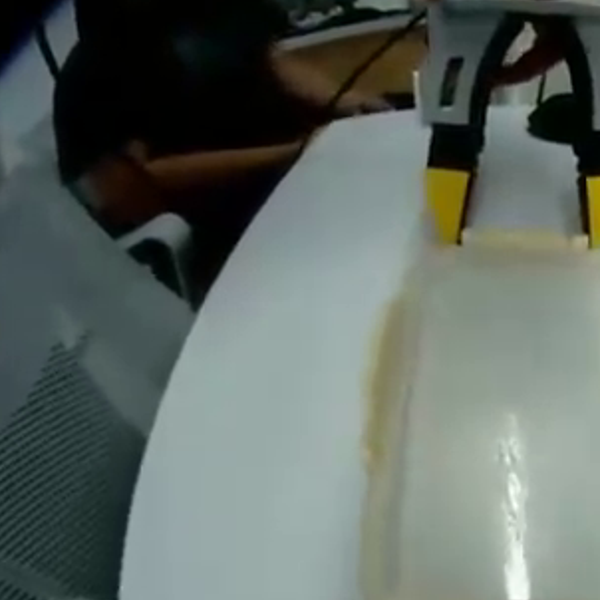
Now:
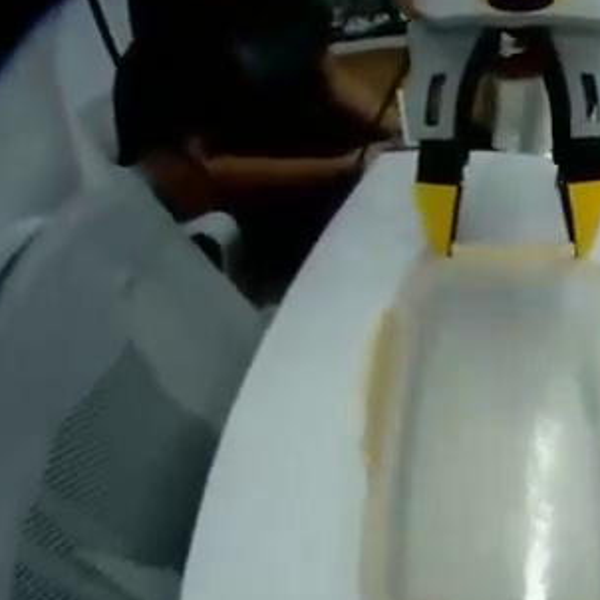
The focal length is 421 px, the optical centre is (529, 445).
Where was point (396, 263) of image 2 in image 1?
[339, 226]
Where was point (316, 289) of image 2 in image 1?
[247, 268]
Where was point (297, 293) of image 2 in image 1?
[226, 276]
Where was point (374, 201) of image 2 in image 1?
[317, 168]
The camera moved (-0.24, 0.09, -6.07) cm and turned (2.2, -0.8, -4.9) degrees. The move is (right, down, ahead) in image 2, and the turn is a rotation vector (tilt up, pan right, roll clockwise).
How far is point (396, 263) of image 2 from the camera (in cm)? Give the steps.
Same point in image 1: (339, 226)
Lens distortion: too large to triangulate
Depth ≈ 27.5 cm
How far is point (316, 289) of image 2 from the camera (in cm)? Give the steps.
Same point in image 1: (247, 268)
Lens distortion: too large to triangulate
Depth ≈ 25.9 cm
